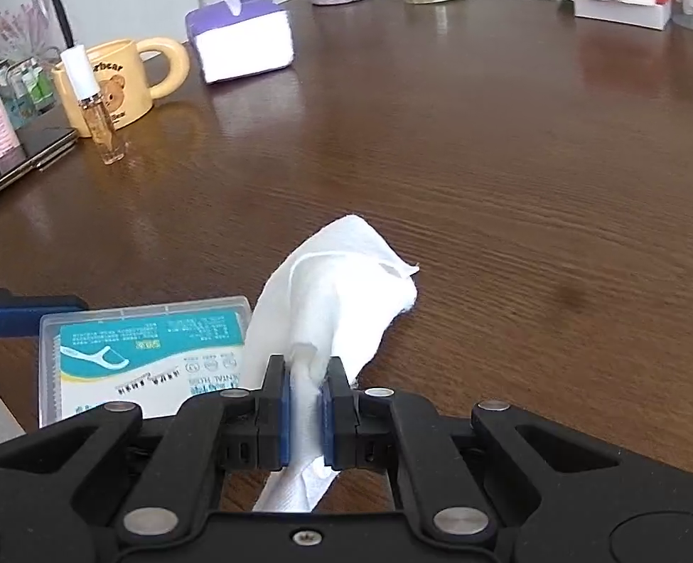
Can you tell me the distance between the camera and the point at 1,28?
1.724 metres

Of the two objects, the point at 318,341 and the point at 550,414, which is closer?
the point at 318,341

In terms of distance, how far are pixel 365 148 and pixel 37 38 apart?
187.7cm

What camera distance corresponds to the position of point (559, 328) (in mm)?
202

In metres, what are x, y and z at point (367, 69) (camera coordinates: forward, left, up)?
(0.479, -0.022, 0.202)

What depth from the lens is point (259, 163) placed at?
0.353 meters

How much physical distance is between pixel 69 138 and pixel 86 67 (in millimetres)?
127

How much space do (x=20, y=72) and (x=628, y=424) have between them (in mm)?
1933

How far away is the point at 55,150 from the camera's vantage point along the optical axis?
44.3 cm

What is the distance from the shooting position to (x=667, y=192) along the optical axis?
258 millimetres

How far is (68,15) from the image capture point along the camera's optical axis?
134.7 cm

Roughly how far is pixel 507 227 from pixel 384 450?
187 millimetres

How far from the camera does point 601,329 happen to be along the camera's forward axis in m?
0.197

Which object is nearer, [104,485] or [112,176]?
[104,485]

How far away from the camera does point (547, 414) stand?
173 millimetres

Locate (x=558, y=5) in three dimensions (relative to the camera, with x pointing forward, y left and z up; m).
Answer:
(0.606, -0.296, 0.365)

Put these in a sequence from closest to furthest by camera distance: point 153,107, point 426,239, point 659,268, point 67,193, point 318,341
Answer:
1. point 318,341
2. point 659,268
3. point 426,239
4. point 67,193
5. point 153,107

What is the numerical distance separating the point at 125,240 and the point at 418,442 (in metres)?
0.273

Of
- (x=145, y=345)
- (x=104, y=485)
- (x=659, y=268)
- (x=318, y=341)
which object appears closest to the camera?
(x=104, y=485)

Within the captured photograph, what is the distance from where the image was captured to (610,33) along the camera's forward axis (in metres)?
0.489

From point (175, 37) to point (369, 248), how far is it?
120.9 cm

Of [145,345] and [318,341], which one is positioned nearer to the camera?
[318,341]

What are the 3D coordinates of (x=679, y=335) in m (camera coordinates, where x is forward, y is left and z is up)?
(0.185, -0.136, -0.024)
